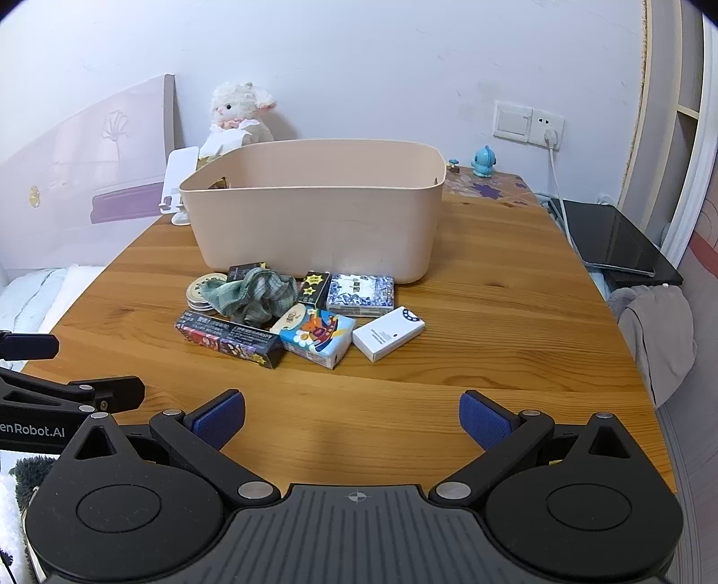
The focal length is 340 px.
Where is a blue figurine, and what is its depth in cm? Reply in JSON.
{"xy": [484, 159], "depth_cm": 62.5}
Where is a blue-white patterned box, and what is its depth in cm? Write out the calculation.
Location: (352, 294)
Endpoints: (328, 294), (393, 297)
Size in the image = sqrt((393 - 328)^2 + (297 - 294)^2) = 65 px
Actual size ≈ 6.4 cm
Depth = focal length * actual size / size in the image = 340 * 6.4 / 65 = 33.5 cm
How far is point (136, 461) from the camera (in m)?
0.06
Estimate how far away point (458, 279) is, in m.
0.38
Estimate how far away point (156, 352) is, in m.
0.30
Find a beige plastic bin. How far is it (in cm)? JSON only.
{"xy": [303, 205], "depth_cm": 29.5}
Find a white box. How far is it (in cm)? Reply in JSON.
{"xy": [392, 329], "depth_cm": 29.7}
